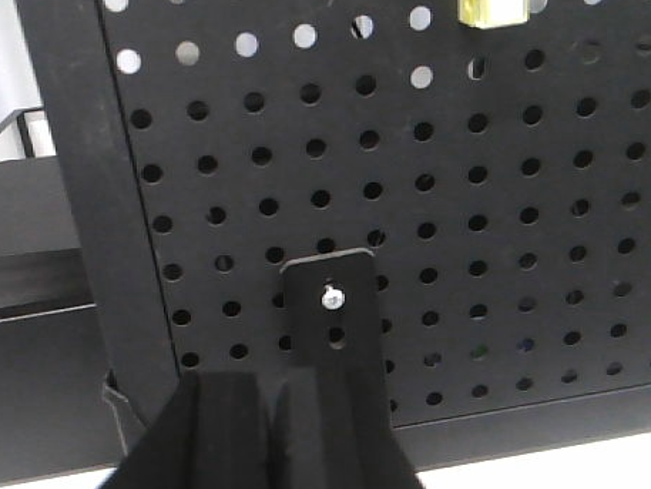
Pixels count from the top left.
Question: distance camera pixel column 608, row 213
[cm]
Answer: 22.8

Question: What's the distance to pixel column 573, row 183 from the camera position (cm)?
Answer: 22.3

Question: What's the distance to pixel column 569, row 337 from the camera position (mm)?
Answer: 249

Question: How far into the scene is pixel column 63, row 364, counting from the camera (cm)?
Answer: 25.7

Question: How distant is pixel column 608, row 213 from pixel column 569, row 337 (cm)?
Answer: 4.7

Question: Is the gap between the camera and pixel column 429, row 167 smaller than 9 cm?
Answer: nope

